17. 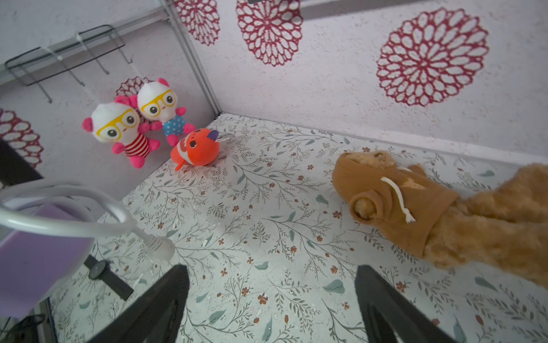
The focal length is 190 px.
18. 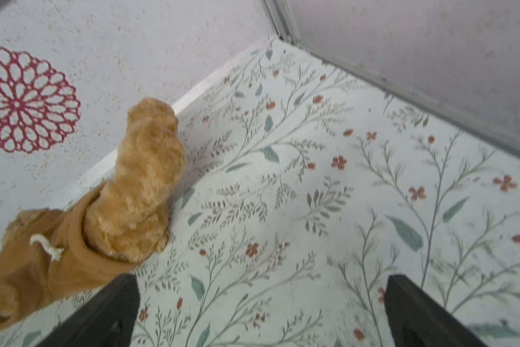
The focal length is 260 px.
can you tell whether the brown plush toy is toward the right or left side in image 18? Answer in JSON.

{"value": "left"}

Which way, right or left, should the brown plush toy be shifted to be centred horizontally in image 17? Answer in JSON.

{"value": "left"}

